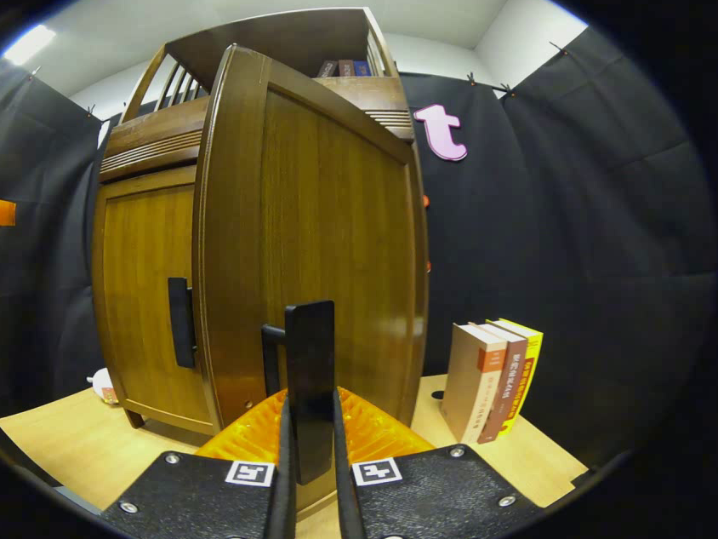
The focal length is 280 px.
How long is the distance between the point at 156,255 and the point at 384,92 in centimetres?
47.0

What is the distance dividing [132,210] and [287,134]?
1.204ft

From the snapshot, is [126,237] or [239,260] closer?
[239,260]

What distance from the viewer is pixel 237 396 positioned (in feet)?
0.47

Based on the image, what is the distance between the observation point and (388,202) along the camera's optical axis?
0.31 meters

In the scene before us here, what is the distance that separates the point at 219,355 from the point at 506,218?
1042 millimetres

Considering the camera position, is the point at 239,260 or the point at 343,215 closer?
the point at 239,260

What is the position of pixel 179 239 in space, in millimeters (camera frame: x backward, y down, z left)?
(-342, -51, 270)

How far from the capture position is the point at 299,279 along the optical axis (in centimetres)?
19.6

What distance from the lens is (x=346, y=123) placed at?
23.9cm

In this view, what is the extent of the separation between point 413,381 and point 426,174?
78.5 cm

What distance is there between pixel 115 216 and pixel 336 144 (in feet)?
1.40

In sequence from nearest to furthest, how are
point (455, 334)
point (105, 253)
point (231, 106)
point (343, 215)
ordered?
point (231, 106)
point (343, 215)
point (105, 253)
point (455, 334)

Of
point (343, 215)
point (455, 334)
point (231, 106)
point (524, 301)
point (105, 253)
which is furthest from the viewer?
point (524, 301)

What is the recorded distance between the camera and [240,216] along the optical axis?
146mm

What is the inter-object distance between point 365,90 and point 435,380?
0.95 meters

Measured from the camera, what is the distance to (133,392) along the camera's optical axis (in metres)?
0.36

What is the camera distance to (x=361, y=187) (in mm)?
265

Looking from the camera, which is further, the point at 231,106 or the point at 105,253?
the point at 105,253

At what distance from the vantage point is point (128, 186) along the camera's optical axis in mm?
324

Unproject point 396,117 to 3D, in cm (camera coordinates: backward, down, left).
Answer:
(-33.3, -24.7, -6.4)

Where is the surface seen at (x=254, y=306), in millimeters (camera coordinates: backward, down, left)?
(-157, 27, 64)

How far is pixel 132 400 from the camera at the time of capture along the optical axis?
14.10 inches
